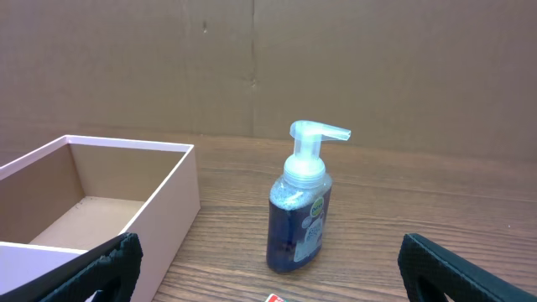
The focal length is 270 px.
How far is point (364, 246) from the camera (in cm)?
34.6
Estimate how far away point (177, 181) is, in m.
0.308
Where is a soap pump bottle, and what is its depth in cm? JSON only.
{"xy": [299, 205], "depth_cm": 26.3}
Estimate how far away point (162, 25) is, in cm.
55.9
